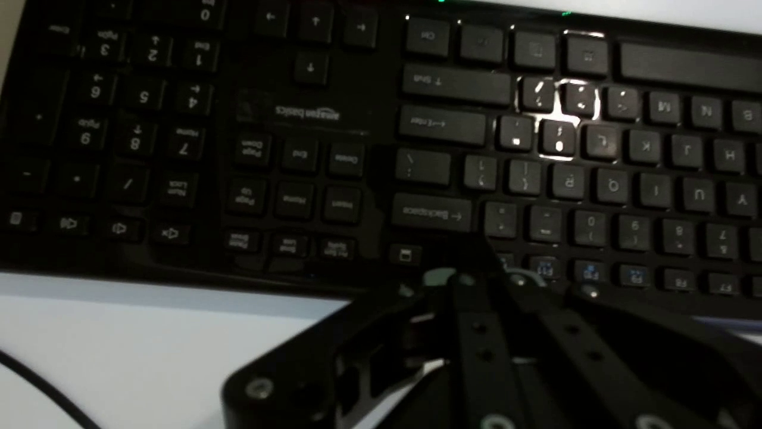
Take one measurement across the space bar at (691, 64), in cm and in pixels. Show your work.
Physical size ≈ 1.6 cm
Endpoints: (689, 85), (693, 50)
Size in the image = sqrt((693 - 689)^2 + (85 - 50)^2) = 35 px
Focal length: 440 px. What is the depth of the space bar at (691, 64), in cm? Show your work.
Depth = focal length * physical size / size in the image = 440 * 1.6 / 35 = 20.1 cm
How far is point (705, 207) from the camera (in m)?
0.185
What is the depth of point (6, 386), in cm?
18.3
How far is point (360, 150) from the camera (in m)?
0.179
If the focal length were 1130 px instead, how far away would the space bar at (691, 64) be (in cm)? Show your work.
Depth = focal length * physical size / size in the image = 1130 * 1.6 / 35 = 51.7 cm
